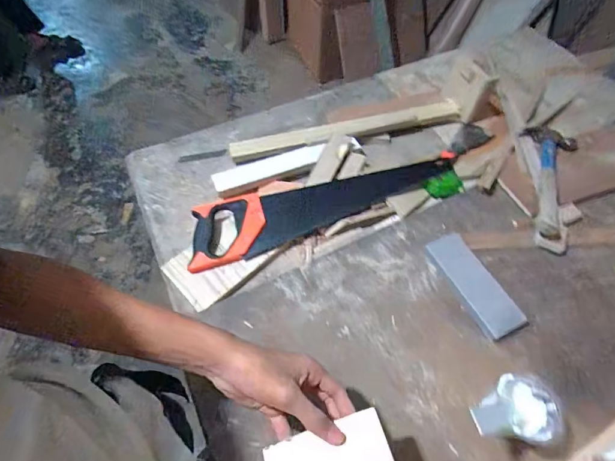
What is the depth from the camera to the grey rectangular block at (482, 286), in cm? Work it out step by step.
Edges: (440, 237), (511, 332)
Physical size across the view ≈ 18.7 cm
Size in the image = √((511 - 440)² + (332 - 237)²) = 119 px
Focal length ≈ 380 px
Depth = focal length × physical size / size in the image = 380 × 18.7 / 119 = 59.7 cm
